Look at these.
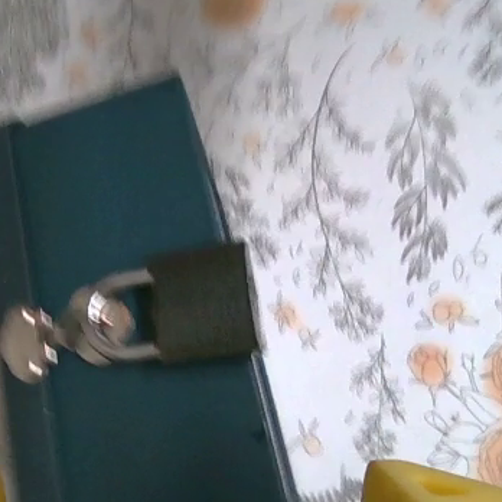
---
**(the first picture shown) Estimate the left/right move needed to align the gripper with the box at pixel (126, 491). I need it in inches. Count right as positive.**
-0.6

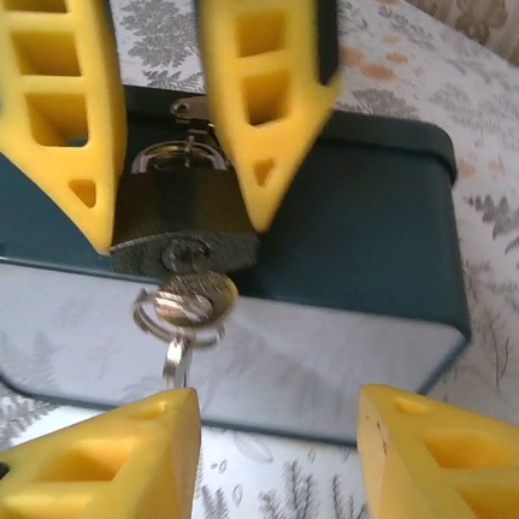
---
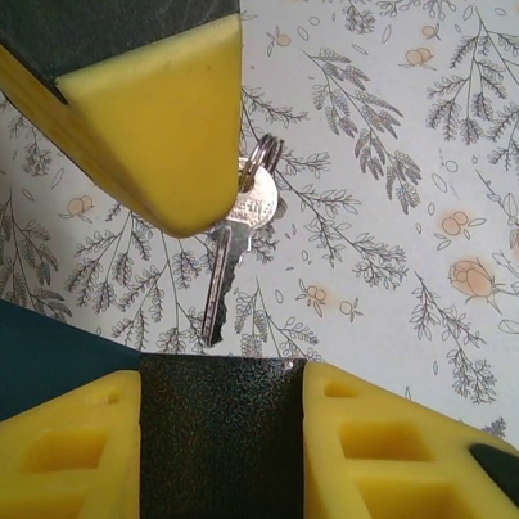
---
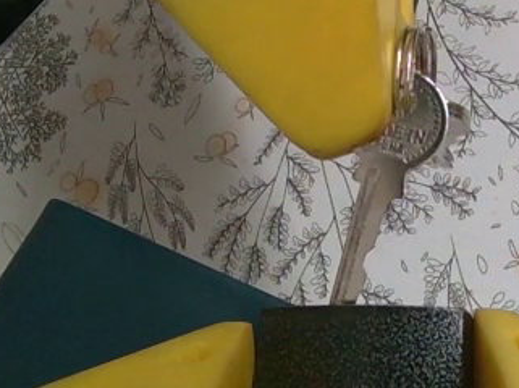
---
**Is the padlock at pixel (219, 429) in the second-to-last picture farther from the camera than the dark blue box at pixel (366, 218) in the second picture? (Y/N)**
N

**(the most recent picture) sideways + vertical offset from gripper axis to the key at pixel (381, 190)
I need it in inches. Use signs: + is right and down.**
(+0.1, -0.6)

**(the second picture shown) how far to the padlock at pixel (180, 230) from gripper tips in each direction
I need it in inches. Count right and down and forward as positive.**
(-0.8, -1.2, +0.8)

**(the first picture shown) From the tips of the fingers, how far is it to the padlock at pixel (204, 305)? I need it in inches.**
2.5

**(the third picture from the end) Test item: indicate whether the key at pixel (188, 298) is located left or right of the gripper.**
left

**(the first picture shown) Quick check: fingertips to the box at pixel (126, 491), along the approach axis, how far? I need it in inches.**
1.8

